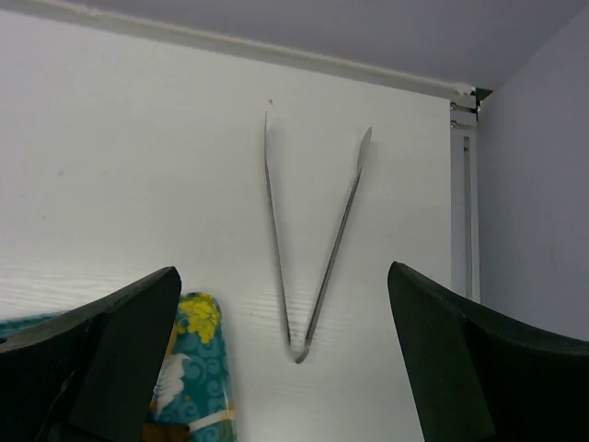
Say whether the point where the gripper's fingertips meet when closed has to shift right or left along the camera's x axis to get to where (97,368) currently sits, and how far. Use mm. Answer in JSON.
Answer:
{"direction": "left", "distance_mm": 43}

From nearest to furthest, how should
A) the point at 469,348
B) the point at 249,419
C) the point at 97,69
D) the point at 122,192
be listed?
the point at 469,348 < the point at 249,419 < the point at 122,192 < the point at 97,69

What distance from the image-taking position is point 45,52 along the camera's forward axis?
16.45 inches

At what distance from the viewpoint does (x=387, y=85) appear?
478mm

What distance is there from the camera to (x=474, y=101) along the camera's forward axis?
19.71 inches

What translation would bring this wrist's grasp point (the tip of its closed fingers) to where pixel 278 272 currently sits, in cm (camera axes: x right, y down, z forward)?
(-1.4, 3.3, 24.2)

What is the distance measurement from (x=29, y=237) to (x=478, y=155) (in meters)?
0.540

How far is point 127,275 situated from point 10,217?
0.433 feet

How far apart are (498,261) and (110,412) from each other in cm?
45.5

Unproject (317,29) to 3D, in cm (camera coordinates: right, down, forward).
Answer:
(2.5, -23.9, 44.3)

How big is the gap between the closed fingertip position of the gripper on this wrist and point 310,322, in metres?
0.247

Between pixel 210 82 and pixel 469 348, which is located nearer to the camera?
pixel 469 348

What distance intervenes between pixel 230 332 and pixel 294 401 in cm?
9.3

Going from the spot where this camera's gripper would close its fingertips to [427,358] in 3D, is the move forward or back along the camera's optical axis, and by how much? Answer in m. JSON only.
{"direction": "back", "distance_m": 0.043}

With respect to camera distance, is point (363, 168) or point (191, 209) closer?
point (191, 209)

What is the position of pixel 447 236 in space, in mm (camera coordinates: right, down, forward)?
(181, 15, 434)

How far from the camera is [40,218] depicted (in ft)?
1.207

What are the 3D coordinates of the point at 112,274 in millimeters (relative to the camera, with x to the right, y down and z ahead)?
(-185, 51, 364)

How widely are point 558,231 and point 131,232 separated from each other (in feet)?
1.443

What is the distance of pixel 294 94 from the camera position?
0.452 metres

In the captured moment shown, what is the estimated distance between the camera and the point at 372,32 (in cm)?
44.1

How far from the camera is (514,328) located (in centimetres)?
8.1

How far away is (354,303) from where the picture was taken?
1.295ft

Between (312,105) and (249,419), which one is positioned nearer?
(249,419)

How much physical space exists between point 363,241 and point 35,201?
0.351 m

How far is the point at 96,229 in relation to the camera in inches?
14.69

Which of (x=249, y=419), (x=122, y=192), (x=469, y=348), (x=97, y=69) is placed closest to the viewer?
(x=469, y=348)
